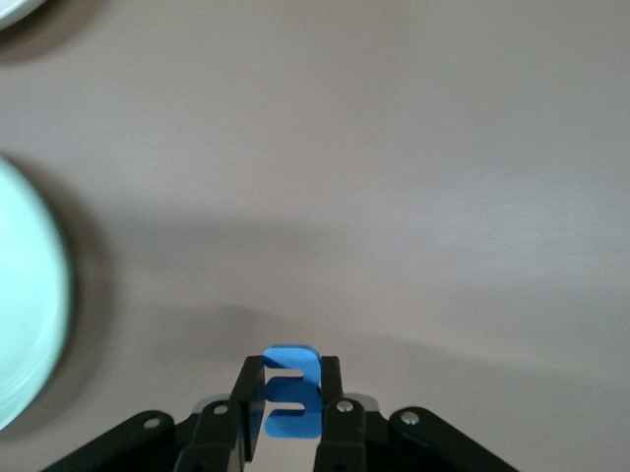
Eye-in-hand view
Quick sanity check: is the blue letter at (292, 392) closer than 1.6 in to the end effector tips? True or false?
true
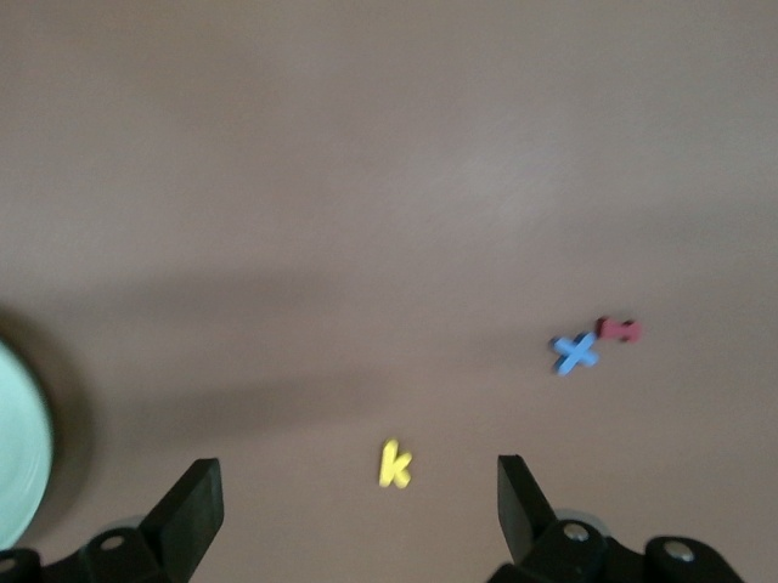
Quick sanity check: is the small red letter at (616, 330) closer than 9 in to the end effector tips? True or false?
false
